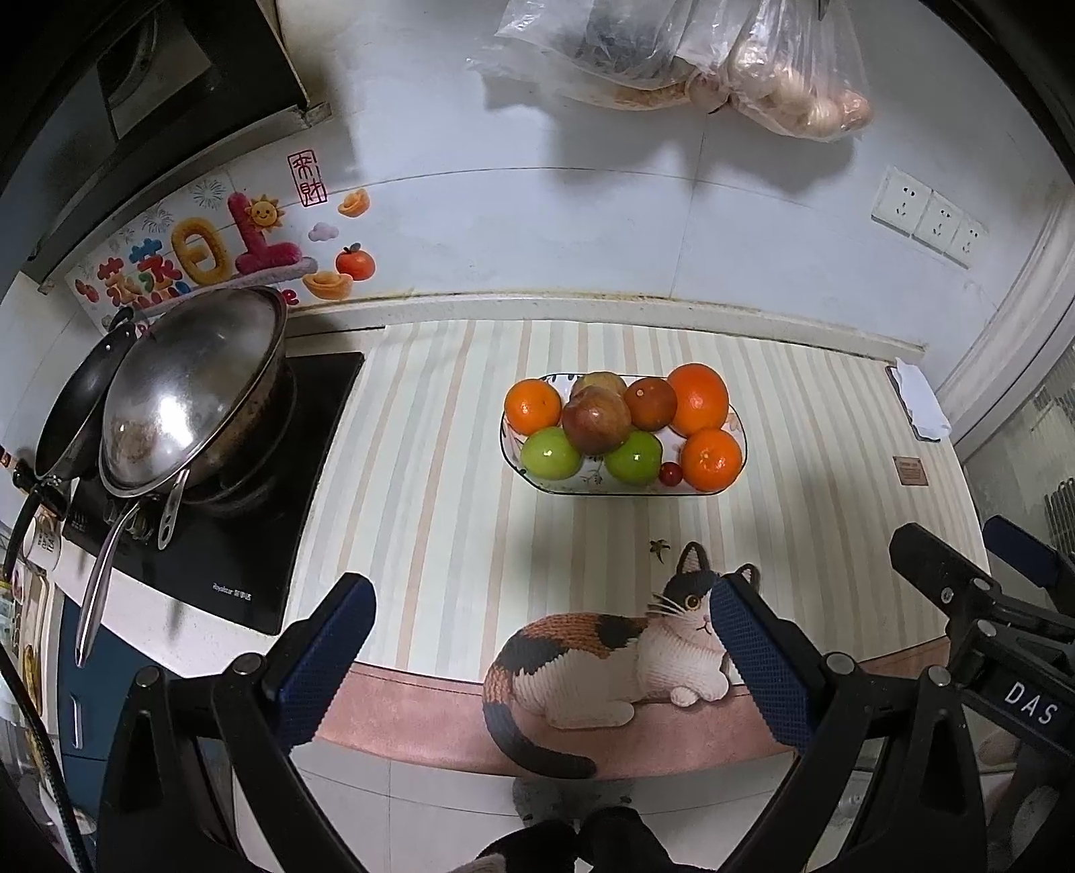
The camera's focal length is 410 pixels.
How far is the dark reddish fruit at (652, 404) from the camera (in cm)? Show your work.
Real size ≈ 5.2 cm
Edges: (643, 378), (661, 429)
Size in the image = √((661 - 643)² + (429 - 378)²) = 54 px
Depth = focal length · real size / size in the image = 410 · 5.2 / 54 = 39.5 cm
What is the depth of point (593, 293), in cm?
53.4
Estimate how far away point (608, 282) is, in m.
0.516
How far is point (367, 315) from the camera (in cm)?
55.6
